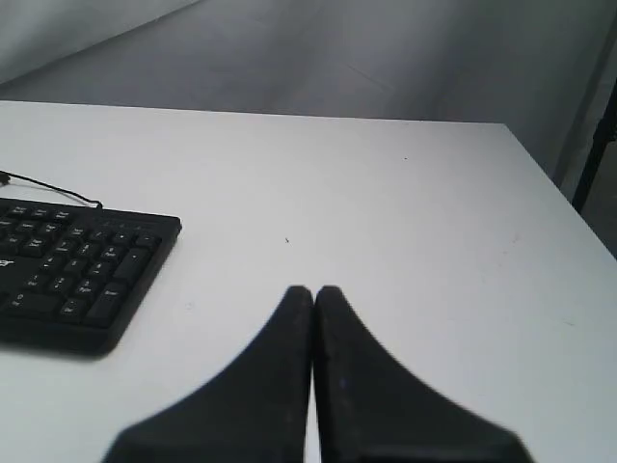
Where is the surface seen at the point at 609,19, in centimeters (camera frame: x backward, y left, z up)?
(-82.9, -52.4, 33.4)

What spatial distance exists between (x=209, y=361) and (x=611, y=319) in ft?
0.981

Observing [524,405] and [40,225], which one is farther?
[40,225]

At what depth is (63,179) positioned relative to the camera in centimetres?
48.6

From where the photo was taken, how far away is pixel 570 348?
33.8cm

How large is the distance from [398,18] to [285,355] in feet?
2.725

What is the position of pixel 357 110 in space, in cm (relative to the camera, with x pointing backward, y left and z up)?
(-90.3, -9.5, 19.4)

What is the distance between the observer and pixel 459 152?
58.9 centimetres

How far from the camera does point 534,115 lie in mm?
924

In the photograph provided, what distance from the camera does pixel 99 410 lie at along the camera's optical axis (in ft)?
0.916

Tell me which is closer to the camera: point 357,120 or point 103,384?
point 103,384

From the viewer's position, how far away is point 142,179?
49.3cm

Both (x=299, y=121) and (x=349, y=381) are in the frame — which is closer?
(x=349, y=381)

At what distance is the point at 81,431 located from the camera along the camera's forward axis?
0.879 ft

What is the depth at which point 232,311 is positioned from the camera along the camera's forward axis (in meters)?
0.349

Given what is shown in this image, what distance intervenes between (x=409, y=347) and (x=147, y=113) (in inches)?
18.76

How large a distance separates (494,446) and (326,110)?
87.7cm

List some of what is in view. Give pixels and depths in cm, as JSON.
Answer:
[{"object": "keyboard", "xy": [78, 275], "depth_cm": 34.3}, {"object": "dark stand leg", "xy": [597, 145], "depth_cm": 88.1}]
